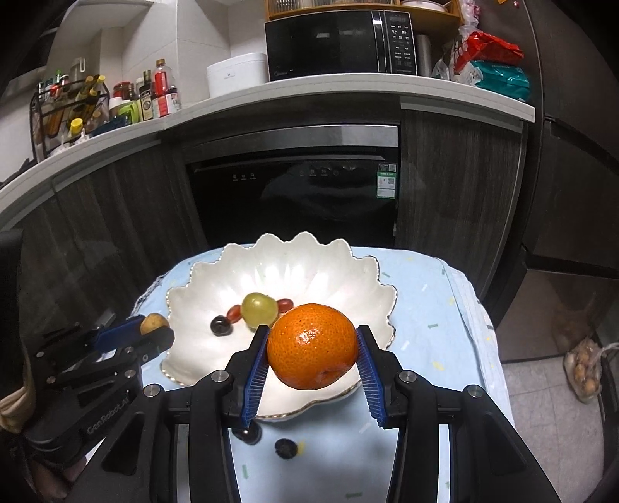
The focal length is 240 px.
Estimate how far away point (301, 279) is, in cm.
35.3
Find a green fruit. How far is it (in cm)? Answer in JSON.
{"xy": [259, 310], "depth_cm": 27.2}
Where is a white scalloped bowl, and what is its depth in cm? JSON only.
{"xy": [301, 269], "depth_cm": 35.7}
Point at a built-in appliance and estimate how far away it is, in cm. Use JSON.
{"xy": [329, 182], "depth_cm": 53.1}
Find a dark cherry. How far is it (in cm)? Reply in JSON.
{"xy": [220, 325], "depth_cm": 27.9}
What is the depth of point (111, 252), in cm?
41.6
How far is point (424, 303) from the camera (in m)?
0.305
